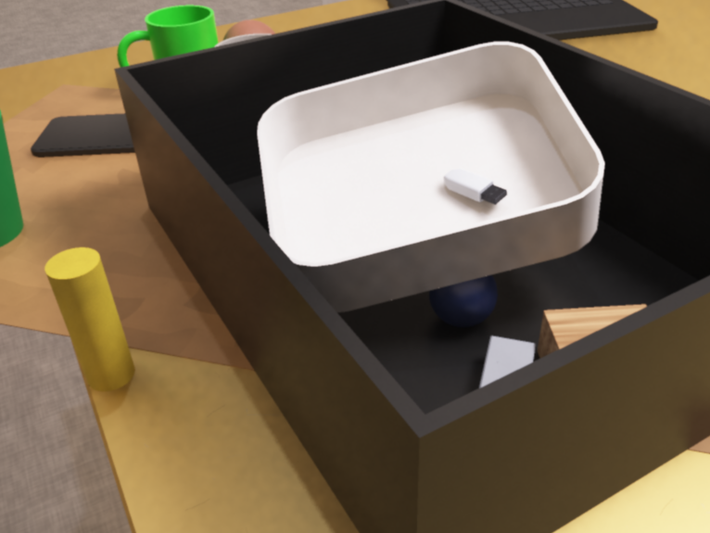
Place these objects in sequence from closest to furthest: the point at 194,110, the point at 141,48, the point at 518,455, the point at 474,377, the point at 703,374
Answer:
the point at 518,455 → the point at 703,374 → the point at 474,377 → the point at 194,110 → the point at 141,48

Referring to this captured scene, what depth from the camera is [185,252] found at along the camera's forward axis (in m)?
0.501

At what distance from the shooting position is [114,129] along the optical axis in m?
0.690

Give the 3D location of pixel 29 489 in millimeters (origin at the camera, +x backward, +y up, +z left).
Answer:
(-1143, -366, 535)

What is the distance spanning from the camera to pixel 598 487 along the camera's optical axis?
0.332 meters

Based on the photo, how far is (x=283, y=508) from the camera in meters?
0.350

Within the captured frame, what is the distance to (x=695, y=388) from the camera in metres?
0.330

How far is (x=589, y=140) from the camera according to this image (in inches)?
16.16

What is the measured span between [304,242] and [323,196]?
4.2 cm

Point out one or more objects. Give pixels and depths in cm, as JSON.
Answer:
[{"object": "cylinder", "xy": [91, 317], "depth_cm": 38.5}, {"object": "tray", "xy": [397, 163], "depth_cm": 49.2}, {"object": "ball", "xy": [465, 301], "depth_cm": 42.0}, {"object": "plug", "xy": [474, 186], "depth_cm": 44.5}]

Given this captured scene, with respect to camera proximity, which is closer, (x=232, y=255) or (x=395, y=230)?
(x=232, y=255)

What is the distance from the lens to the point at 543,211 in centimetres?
38.5

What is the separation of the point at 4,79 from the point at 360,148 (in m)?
0.552

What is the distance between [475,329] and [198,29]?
460 mm

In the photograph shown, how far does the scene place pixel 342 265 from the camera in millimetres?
390

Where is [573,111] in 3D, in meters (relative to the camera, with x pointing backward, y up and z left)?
(-0.429, 0.095, -0.134)

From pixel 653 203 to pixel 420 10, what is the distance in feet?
0.873

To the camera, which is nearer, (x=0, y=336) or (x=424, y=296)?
(x=424, y=296)
